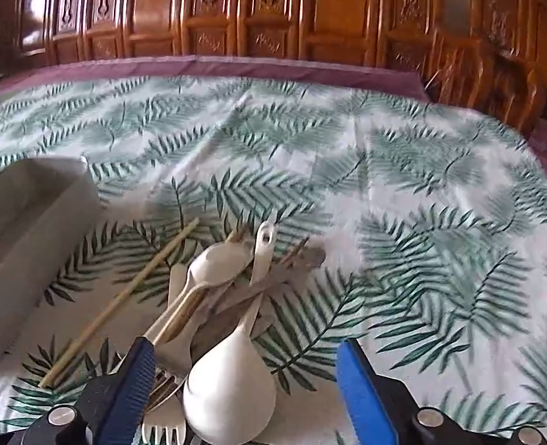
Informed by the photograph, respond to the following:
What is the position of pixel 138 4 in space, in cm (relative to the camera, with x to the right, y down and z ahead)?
(-51.5, -88.8, 119.0)

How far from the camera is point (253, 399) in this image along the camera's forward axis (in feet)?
0.588

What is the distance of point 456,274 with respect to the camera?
11.12 inches

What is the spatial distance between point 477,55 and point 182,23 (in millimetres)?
1044

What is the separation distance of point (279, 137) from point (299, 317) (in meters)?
0.271

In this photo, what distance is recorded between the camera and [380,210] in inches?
13.56

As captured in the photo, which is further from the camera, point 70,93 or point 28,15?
point 28,15

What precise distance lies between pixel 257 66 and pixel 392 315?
3.305 ft

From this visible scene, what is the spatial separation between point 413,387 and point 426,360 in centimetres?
2.4

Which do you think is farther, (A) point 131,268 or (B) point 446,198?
(B) point 446,198

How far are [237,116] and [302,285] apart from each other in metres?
0.314

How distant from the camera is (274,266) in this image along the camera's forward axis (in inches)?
11.11

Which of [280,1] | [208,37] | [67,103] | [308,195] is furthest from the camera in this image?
[208,37]

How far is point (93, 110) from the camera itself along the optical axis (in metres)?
0.547

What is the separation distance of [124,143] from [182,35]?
995mm

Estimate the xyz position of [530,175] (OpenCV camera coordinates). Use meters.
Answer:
(0.381, -0.078, 0.435)

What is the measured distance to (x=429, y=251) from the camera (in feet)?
0.993

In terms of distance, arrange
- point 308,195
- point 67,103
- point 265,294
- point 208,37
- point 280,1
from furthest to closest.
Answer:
point 208,37
point 280,1
point 67,103
point 308,195
point 265,294

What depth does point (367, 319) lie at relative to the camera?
0.247 m

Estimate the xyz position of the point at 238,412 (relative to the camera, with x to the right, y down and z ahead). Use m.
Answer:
(-0.018, 0.101, 0.173)

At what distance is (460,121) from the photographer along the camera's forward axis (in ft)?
1.809

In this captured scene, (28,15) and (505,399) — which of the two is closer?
(505,399)

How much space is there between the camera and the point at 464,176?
0.408 metres
